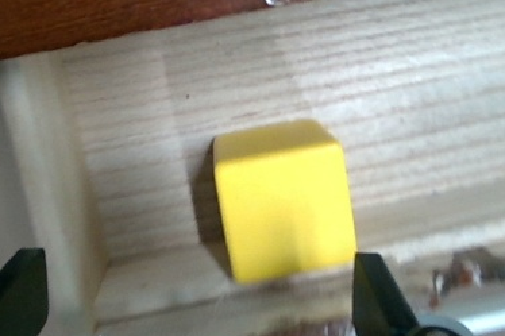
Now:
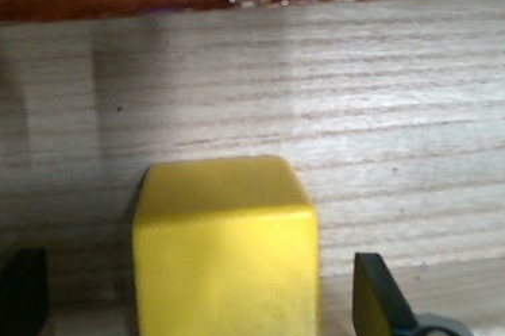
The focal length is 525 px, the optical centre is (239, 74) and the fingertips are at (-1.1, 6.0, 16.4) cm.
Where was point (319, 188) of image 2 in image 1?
[345, 139]
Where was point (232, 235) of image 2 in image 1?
[285, 167]
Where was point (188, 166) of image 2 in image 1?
[244, 132]
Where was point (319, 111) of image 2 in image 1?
[337, 81]
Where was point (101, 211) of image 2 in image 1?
[182, 175]
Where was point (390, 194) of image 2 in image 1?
[401, 139]
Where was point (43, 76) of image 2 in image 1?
[130, 78]
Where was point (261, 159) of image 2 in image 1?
[298, 122]
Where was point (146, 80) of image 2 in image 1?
[205, 72]
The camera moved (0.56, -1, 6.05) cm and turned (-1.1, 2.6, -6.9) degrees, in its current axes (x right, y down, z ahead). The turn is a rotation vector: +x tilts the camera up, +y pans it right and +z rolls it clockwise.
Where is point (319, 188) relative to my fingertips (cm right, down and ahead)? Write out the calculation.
In image 1: (345, 139)
Lens distortion: small
Corrected for the turn = (345, 139) rotated by (1.1, -2.6, 6.9) degrees = (312, 139)
Disparity in y = 139 − 188 = -49 px
Pixels from centre = 139 − 74 = 65 px
Depth = (focal length × move down − pixels from centre × move ahead) / disparity = (525 × (-1) − 65 × 6.05) / (-49) = (-525 − 393.25) / (-49) = -918.25 / (-49) = 18.7 cm
Right of the camera = (x − centre x) × depth / focal length = (319 − 239) × 18.7 / 525 = 2.8 cm
Down from the camera = (y − centre y) × depth / focal length = (188 − 74) × 18.7 / 525 = 4.1 cm
Offset = (right, down, depth) − fingertips = (2.8, 4.1, 18.7) − (-1.1, 6.0, 16.4) = (3.9, -1.9, 2.3) cm
If I closed now, would that point be between the fingertips? no
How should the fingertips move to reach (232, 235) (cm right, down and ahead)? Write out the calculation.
In image 1: (285, 167)
Lens distortion: small
Corrected for the turn = (285, 167) rotated by (1.1, -2.6, 6.9) degrees = (250, 160)
Disparity in y = 160 − 235 = -75 px
Pixels from centre = 160 − 74 = 86 px
Depth = (focal length × move down − pixels from centre × move ahead) / disparity = (525 × (-1) − 86 × 6.05) / (-75) = (-525 − 520.3) / (-75) = -1045.3 / (-75) = 13.9 cm
Right of the camera = (x − centre x) × depth / focal length = (232 − 239) × 13.9 / 525 = -0.2 cm
Down from the camera = (y − centre y) × depth / focal length = (235 − 74) × 13.9 / 525 = 4.3 cm
Offset = (right, down, depth) − fingertips = (-0.2, 4.3, 13.9) − (-1.1, 6.0, 16.4) = (0.9, -1.7, -2.5) cm
If I closed now, would that point be between the fingertips? no
